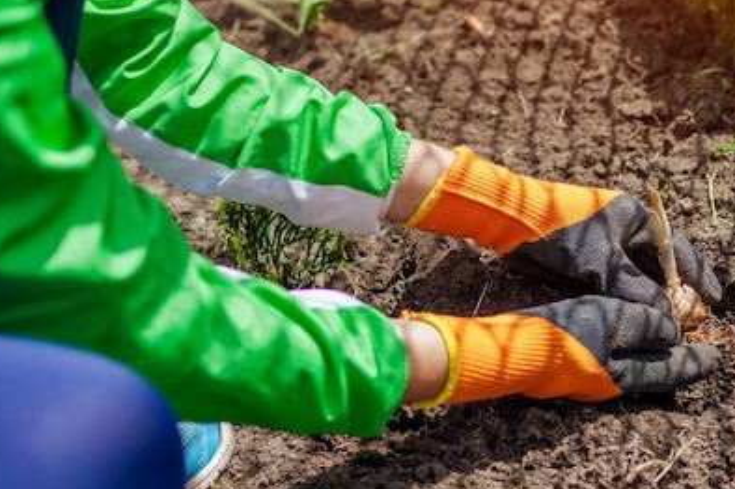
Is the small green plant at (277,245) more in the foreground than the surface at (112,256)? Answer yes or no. no
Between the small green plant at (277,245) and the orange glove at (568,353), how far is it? approximately 215 mm
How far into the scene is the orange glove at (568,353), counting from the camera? approximately 1047 mm
